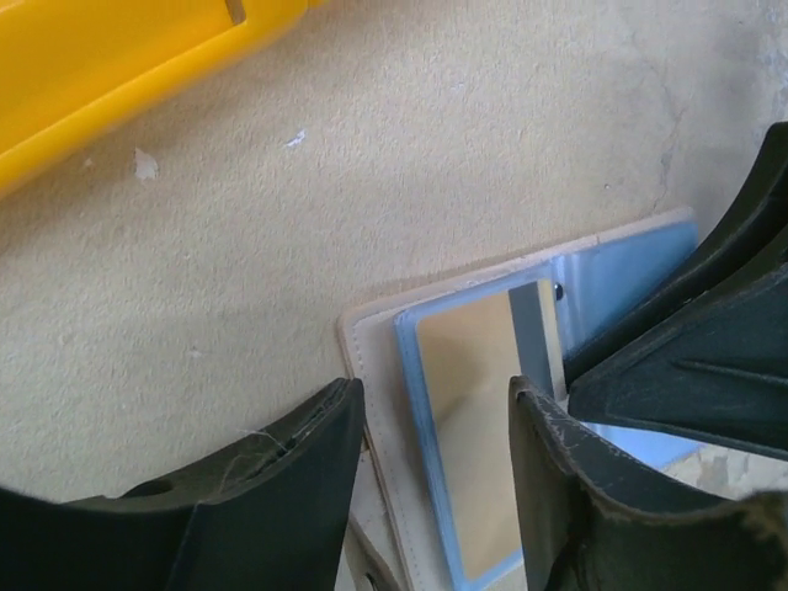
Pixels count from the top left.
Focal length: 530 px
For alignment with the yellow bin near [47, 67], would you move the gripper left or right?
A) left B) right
A) left
